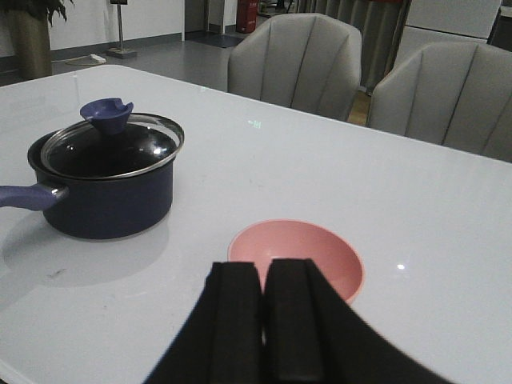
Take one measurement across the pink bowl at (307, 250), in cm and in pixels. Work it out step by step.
True size ≈ 13.6 cm
Edges: (229, 246), (363, 268)
Size in the image = √((363 − 229)² + (268 − 246)²) = 136 px
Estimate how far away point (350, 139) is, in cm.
84.1
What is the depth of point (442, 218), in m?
0.601
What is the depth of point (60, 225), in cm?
46.5
